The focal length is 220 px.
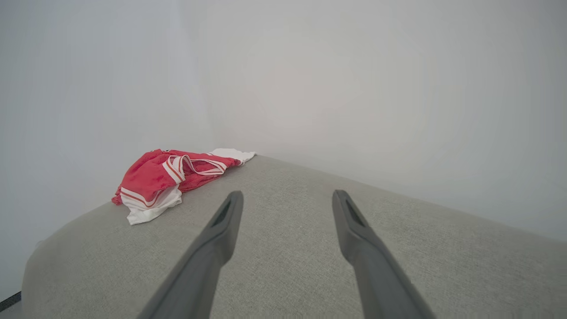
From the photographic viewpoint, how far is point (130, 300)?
0.842 feet

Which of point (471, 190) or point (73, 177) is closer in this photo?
point (471, 190)

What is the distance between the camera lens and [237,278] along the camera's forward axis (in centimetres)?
25.8

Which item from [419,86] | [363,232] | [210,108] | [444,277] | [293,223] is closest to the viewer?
[363,232]

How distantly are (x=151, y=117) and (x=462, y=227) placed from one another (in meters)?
0.959

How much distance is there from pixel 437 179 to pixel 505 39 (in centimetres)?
27.6

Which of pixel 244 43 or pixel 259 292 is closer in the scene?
pixel 259 292

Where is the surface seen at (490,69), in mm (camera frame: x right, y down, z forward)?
(353, -152, 360)

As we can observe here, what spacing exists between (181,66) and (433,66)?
831 mm

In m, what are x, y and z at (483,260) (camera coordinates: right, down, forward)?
(0.237, 0.120, 0.250)

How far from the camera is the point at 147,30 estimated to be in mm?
736

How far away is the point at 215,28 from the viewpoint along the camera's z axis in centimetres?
70.2

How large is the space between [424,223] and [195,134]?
0.910 metres

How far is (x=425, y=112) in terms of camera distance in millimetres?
442

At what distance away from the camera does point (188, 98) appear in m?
0.910

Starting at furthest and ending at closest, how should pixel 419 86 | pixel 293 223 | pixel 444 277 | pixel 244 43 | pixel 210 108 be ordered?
pixel 210 108, pixel 244 43, pixel 419 86, pixel 293 223, pixel 444 277

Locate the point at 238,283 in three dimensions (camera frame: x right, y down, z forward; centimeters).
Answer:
(-5.1, 14.4, 25.4)

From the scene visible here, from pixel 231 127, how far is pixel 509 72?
2.532ft

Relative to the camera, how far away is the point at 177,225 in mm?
356

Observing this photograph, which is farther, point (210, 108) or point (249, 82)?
point (210, 108)

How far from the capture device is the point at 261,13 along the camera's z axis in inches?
22.80

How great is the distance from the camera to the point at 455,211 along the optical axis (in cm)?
35.3

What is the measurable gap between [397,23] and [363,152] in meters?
0.282
